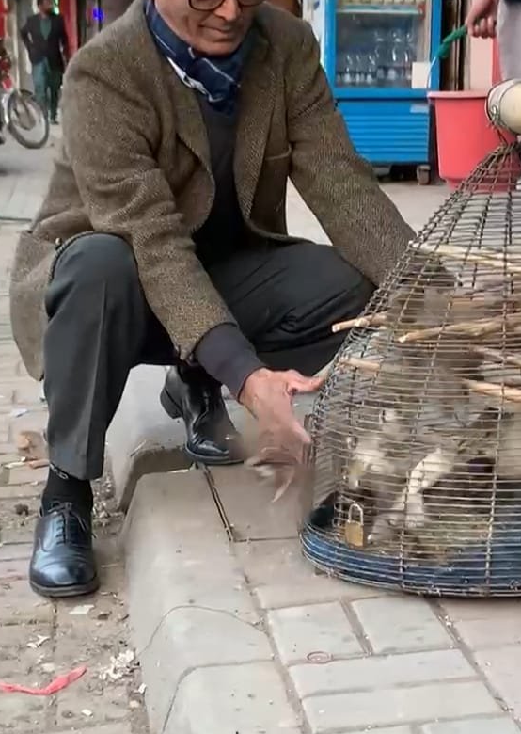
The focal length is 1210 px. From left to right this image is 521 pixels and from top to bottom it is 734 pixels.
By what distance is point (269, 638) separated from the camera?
206cm

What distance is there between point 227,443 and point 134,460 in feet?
0.84

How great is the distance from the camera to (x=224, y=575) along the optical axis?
7.56 feet

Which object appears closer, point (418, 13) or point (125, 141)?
point (125, 141)

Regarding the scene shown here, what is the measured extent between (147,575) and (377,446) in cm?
55

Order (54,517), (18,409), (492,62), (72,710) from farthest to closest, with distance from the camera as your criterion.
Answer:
(492,62) > (18,409) > (54,517) > (72,710)

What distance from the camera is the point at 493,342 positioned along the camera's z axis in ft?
7.10

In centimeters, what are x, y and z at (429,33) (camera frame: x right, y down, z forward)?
(125, -246, 886)

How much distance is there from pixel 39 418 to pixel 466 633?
2.09 meters

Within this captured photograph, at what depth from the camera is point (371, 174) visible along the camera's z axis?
2785mm

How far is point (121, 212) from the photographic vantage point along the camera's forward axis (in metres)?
2.44

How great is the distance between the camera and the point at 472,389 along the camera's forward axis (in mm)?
2124

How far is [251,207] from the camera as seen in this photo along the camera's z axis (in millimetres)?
2773

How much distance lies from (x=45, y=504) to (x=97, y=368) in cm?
38

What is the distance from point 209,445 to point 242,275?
0.47 meters

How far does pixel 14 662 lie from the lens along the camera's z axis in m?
2.29

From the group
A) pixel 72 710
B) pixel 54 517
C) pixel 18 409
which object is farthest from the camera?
pixel 18 409

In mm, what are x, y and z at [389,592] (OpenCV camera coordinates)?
(235, 409, 2207)

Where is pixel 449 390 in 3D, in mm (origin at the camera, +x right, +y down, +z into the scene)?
(335, 43, 2150)

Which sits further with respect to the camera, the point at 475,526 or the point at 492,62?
the point at 492,62

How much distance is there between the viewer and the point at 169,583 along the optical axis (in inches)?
89.7

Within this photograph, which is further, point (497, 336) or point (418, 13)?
point (418, 13)

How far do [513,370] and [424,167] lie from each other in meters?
6.86
